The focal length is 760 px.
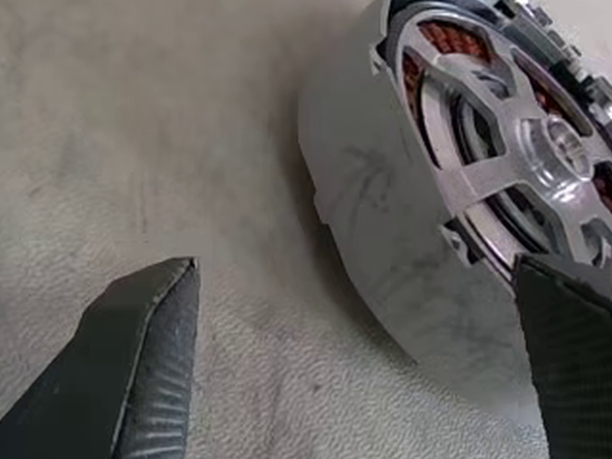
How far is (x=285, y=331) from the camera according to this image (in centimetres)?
10.4

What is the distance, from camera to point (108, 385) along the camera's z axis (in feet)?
0.227

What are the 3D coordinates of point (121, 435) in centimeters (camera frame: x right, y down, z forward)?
(-1.6, 1.8, 6.4)

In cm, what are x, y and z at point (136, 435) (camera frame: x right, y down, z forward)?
(-1.6, 1.9, 6.9)

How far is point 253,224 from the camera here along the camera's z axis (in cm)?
11.4

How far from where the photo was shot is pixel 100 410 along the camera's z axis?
6.6 cm

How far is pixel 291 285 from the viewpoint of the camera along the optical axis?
111 mm

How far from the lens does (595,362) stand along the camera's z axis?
0.078m

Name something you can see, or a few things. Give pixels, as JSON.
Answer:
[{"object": "housing", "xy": [387, 213]}, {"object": "silver-spoked rotor", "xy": [521, 142]}]

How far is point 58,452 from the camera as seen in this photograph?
62mm

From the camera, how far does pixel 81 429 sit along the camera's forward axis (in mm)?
64
